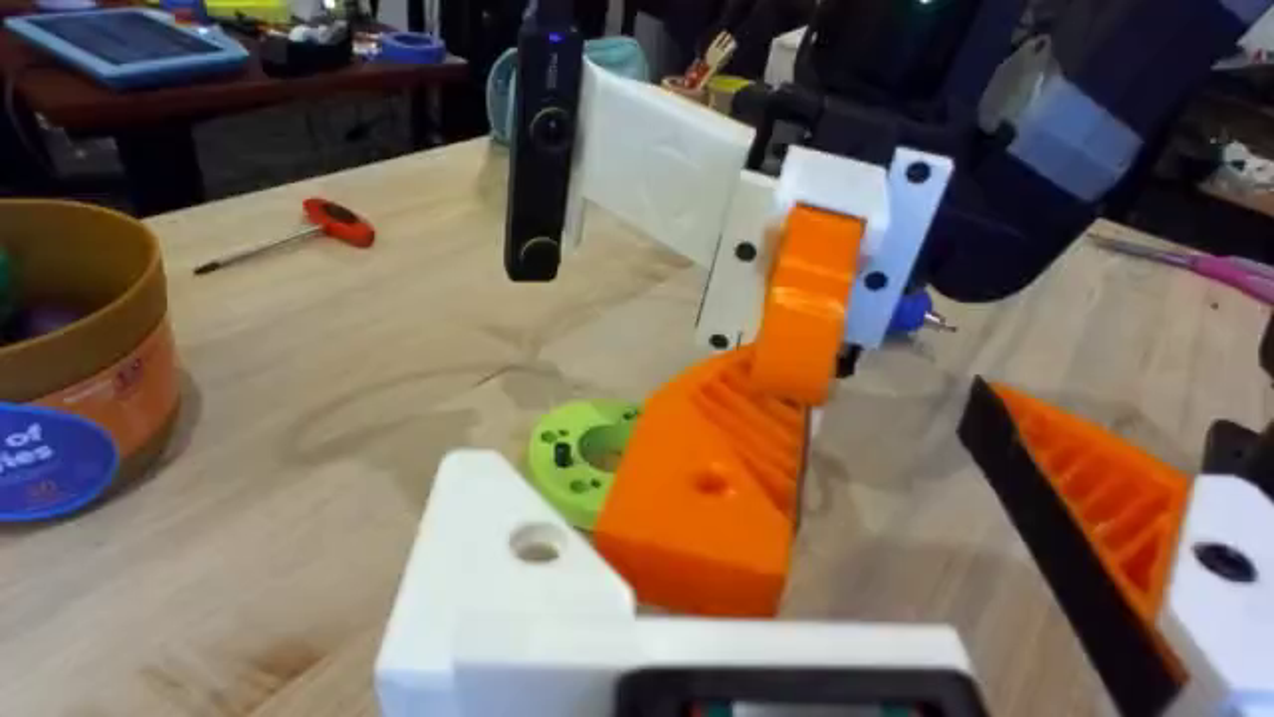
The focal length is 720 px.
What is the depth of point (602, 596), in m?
0.079
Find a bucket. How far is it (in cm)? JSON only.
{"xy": [90, 399], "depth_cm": 29.8}
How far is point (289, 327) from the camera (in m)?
0.462
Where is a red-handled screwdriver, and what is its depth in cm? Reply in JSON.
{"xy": [333, 220], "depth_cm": 57.0}
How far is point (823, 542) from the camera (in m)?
0.377
